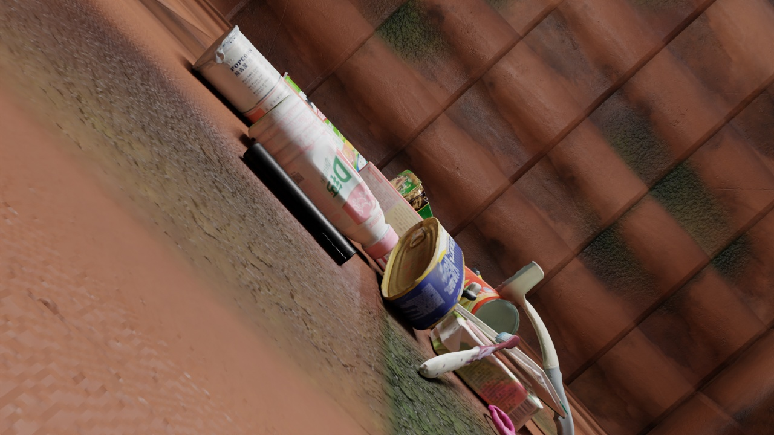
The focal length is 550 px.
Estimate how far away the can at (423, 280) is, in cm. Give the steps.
Edges: (391, 305), (455, 241)
Actual size across the line of sight ≈ 9.3 cm
Apparent size = √((455 − 391)² + (305 − 241)²) = 91 px
Distance = focal length × actual size / apparent size = 550 × 9.3 / 91 = 56.2 cm
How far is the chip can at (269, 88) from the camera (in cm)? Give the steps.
Edges: (221, 35), (359, 170)
Actual size across the line of sight ≈ 23.7 cm
Apparent size = √((359 − 221)² + (170 − 35)²) = 193 px
Distance = focal length × actual size / apparent size = 550 × 23.7 / 193 = 67.5 cm
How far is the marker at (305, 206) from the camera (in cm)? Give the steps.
Edges: (247, 148), (349, 259)
Actual size across the line of sight ≈ 13.4 cm
Apparent size = √((349 − 247)² + (259 − 148)²) = 151 px
Distance = focal length × actual size / apparent size = 550 × 13.4 / 151 = 48.8 cm
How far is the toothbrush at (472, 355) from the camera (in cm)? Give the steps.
Edges: (420, 374), (518, 336)
Actual size across the line of sight ≈ 9.4 cm
Apparent size = √((518 − 420)² + (374 − 336)²) = 105 px
Distance = focal length × actual size / apparent size = 550 × 9.4 / 105 = 49.2 cm
